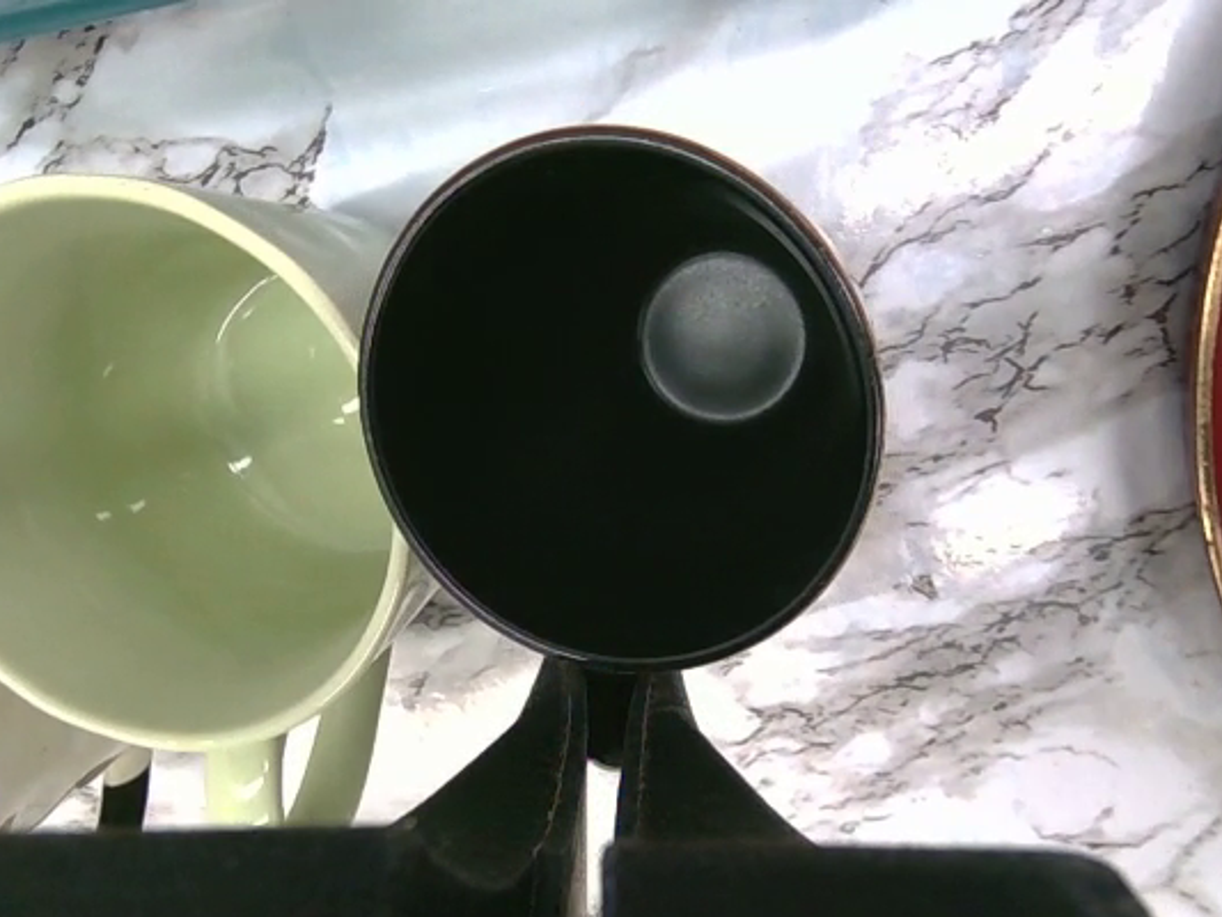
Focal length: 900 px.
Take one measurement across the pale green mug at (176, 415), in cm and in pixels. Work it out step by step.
Real span ≈ 8.5 cm
Opposite edges: (176, 189), (176, 748)
Span in the image = 748 - 189 = 559 px
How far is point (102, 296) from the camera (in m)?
0.15
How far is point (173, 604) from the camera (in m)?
0.17
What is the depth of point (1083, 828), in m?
0.23
